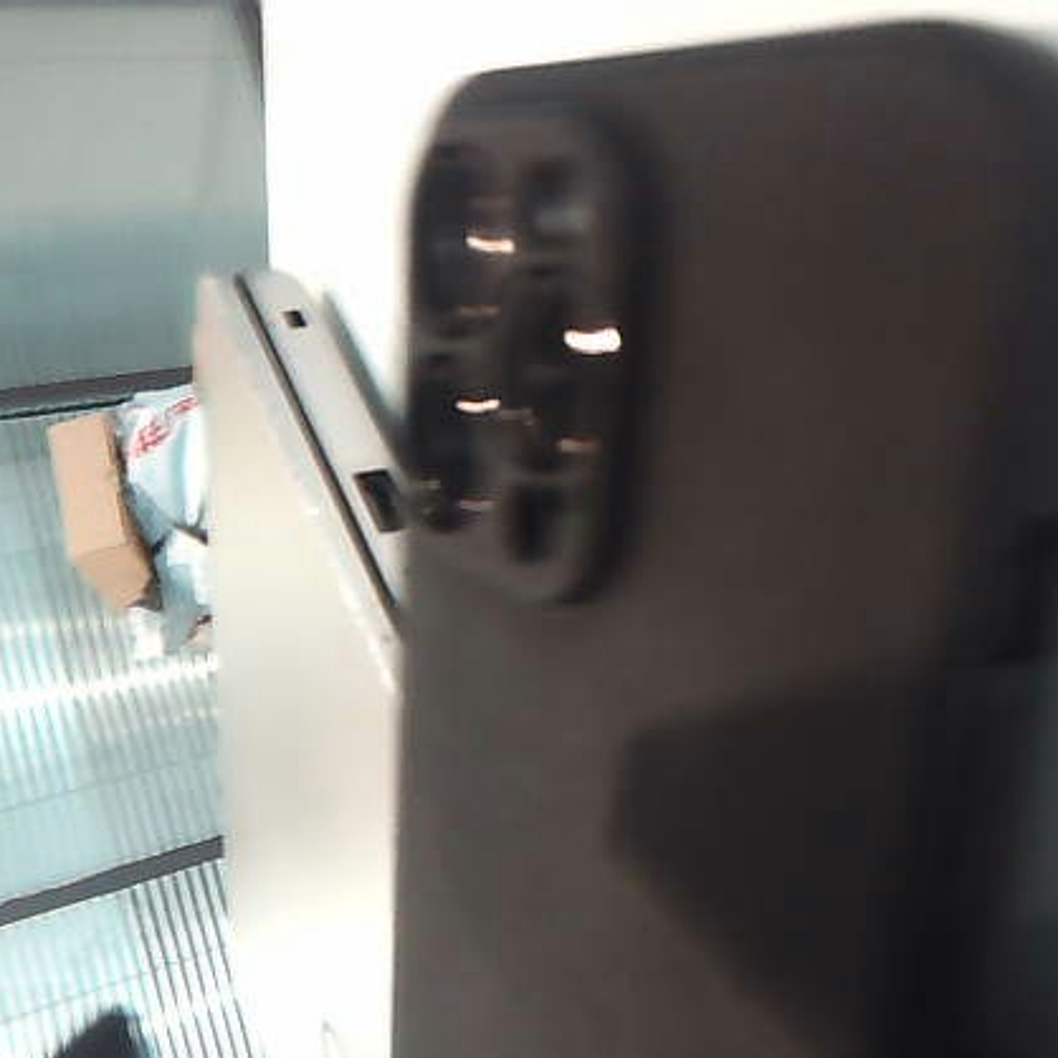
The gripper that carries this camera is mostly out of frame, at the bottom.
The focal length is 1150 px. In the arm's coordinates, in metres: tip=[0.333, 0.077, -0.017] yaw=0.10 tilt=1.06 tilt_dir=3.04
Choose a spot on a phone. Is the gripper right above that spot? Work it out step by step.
Phone: pixel (760, 304)
Where the gripper would land: (667, 1000)
Error right in the picture ≈ 0.003 m
Error up in the picture ≈ 0.060 m
Picture right, in the arm's axes = (cos(yaw), sin(yaw)) = (cos(0.10), sin(0.10)) = (0.995, 0.100)
Picture up, in the arm's axes = (-sin(yaw), cos(yaw)) = (-0.100, 0.995)
Move = error right × picture right + error up × picture up = 0.003 × (0.995, 0.100) + 0.060 × (-0.100, 0.995) = (-0.003, 0.060) m
Goal = tip + move = (0.333, 0.077) + (-0.003, 0.060) = (0.330, 0.137) m
Distance to move = √((-0.003)² + 0.060²) = 0.060 m
Lined up (within 0.02 m)? 0.060 ≥ 0.02, so no
